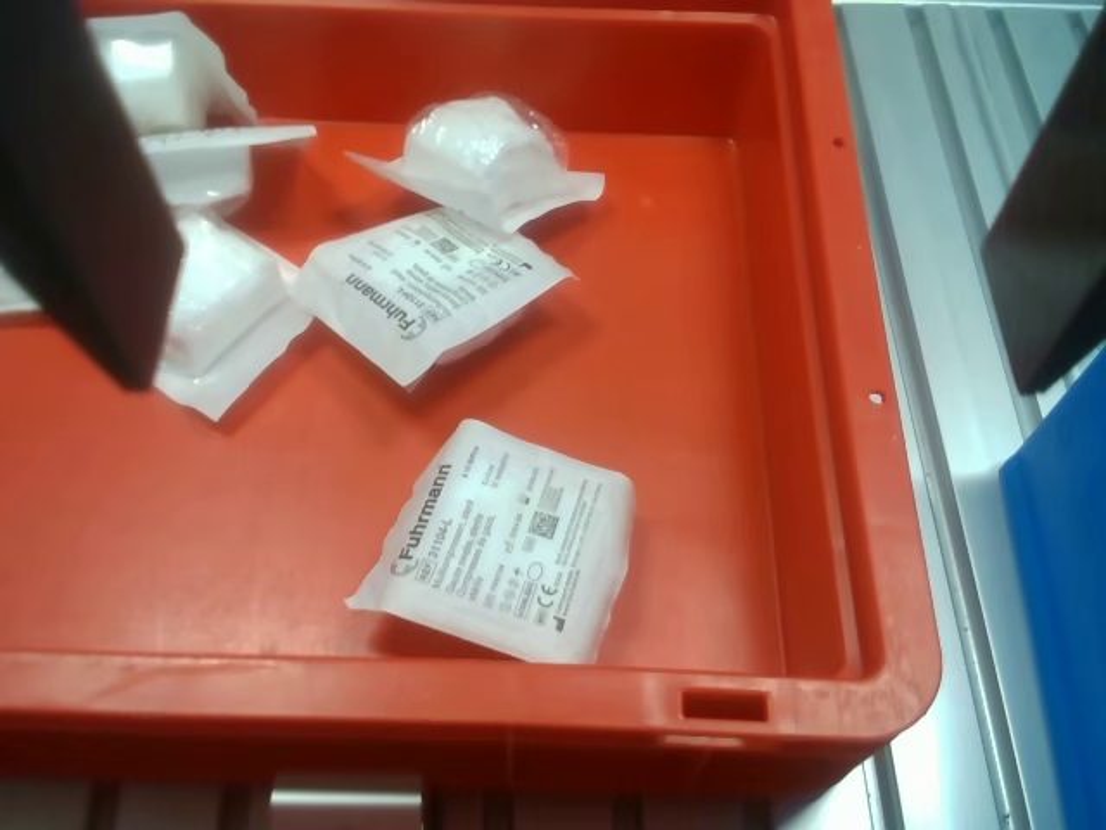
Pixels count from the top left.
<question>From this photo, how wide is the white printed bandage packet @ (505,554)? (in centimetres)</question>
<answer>7</answer>
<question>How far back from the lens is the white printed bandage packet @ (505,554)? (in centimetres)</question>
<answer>33</answer>
